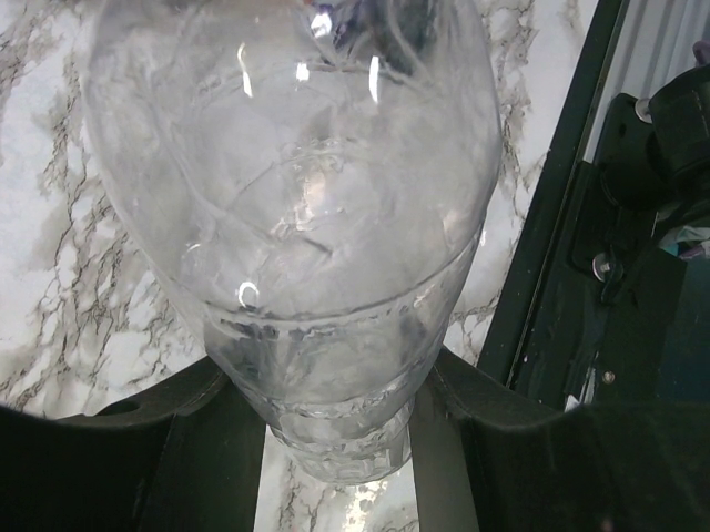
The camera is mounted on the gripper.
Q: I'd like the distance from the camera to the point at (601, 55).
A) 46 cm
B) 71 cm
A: A)
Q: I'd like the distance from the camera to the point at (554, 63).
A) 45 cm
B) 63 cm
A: A)
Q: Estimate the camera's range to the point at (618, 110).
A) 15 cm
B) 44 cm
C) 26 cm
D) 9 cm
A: B)
